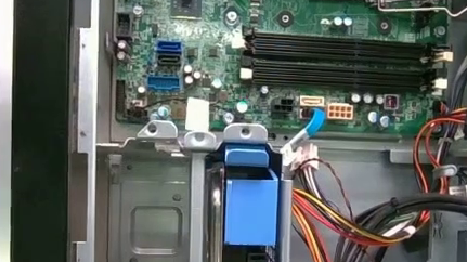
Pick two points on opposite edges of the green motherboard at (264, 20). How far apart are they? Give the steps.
Actual size ≈ 24.4 cm
Edges: (116, 17), (447, 24)
Apparent size = √((447 - 116)² + (24 - 17)²) = 331 px
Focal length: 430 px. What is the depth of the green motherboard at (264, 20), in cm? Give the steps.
Depth = focal length × actual size / apparent size = 430 × 24.4 / 331 = 31.7 cm
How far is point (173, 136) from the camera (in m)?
0.165
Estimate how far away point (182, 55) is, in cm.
30.4
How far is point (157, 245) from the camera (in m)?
0.321
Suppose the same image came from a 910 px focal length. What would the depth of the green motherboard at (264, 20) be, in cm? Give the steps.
Depth = focal length × actual size / apparent size = 910 × 24.4 / 331 = 67.1 cm
